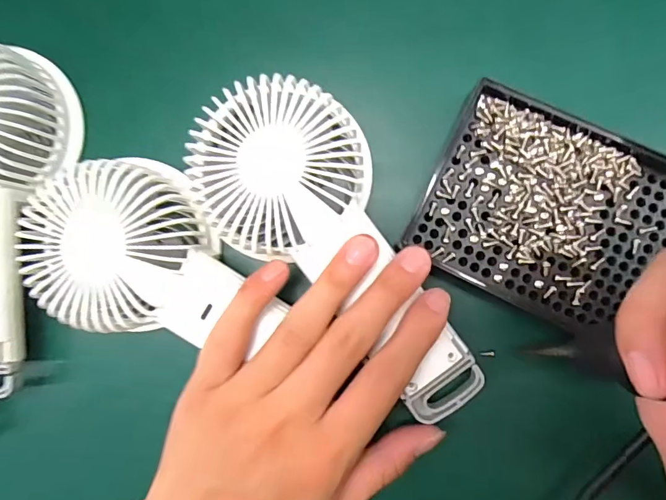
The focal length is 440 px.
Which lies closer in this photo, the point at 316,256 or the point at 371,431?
the point at 371,431

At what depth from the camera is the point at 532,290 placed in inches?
8.16

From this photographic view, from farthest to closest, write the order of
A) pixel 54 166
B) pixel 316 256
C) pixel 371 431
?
pixel 54 166, pixel 316 256, pixel 371 431

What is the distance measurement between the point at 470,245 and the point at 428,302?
39mm

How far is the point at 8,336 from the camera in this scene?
0.715 feet

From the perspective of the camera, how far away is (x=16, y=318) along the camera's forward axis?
223 millimetres

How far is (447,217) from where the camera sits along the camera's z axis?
0.692 feet

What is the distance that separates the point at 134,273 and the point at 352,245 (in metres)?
0.10

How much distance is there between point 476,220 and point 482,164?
27mm

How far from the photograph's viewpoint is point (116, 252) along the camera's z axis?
0.640 ft

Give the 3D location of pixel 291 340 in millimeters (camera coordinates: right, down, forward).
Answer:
(-18, 38, 185)

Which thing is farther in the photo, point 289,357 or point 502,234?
point 502,234

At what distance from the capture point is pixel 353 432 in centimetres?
17.6

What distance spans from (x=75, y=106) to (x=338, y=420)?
21.9cm

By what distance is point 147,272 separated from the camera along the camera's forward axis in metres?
0.20

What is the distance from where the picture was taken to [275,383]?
18.2cm

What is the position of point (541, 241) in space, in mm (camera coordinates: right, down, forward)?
(98, -4, 205)

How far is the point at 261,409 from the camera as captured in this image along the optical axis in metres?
0.18

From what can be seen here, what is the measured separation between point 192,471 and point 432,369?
0.11 meters

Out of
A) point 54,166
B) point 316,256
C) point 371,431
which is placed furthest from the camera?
point 54,166

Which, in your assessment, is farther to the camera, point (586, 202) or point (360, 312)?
point (586, 202)

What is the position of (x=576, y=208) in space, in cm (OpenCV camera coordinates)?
(11.4, -2.0, 20.4)
